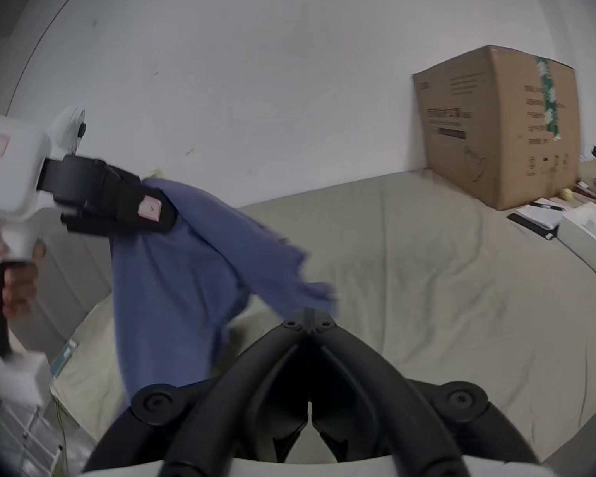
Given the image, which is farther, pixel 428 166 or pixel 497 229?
pixel 428 166

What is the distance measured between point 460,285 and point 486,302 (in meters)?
0.064

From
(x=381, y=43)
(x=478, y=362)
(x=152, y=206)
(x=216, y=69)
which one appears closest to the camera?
(x=152, y=206)

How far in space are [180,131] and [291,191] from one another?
0.722 metres

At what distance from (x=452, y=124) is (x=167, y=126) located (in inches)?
55.68

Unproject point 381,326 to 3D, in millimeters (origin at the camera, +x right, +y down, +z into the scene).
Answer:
(138, 150, 336)

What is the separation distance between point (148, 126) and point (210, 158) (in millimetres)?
487

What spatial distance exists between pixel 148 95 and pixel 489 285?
1667 mm

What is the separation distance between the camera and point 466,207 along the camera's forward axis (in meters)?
0.554

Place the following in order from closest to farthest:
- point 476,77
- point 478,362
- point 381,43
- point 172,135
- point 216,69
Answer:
1. point 478,362
2. point 476,77
3. point 381,43
4. point 216,69
5. point 172,135

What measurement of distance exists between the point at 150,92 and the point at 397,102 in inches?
54.27

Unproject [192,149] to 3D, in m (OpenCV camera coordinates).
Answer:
(-0.593, -0.483, 1.075)

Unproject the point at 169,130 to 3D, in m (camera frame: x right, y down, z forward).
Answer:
(-0.748, -0.599, 1.023)

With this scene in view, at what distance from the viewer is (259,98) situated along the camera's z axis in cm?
92.1

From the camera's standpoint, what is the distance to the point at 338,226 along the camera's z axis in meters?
0.684

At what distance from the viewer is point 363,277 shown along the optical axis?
0.454m

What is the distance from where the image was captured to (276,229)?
31.32 inches

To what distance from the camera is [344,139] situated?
987mm

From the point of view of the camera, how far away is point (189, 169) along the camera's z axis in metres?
1.132

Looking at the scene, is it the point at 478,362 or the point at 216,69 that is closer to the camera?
the point at 478,362

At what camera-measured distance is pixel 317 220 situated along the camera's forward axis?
0.761m

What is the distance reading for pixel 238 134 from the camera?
1.018 metres

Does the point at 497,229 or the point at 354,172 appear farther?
the point at 354,172
